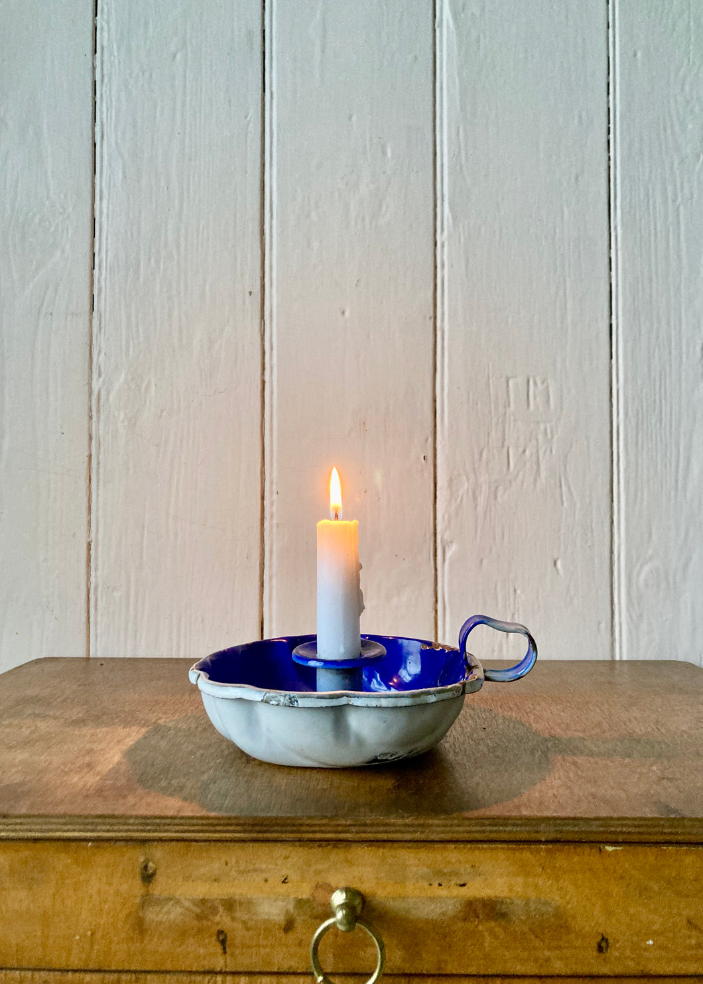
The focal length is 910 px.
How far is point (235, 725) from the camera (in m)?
0.45
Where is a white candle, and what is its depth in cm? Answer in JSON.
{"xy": [337, 583], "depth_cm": 49.1}
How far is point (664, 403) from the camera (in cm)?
75.5
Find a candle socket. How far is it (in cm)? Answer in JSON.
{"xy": [339, 667], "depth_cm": 48.2}
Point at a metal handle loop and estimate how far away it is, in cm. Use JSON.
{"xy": [500, 628], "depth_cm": 50.4}
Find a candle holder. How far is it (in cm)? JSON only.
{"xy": [339, 709], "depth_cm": 42.9}
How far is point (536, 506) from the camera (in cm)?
75.2
